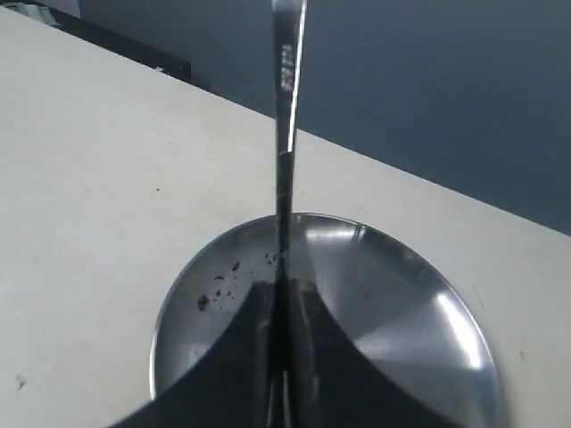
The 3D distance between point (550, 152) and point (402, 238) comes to 41.4 cm.
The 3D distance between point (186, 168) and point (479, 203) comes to 32.2 cm.
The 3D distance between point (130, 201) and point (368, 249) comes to 22.6 cm.
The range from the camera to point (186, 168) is 45.5 cm.
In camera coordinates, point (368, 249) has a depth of 40.7 cm.
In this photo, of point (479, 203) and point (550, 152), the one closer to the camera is point (479, 203).
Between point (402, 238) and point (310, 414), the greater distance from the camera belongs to point (402, 238).
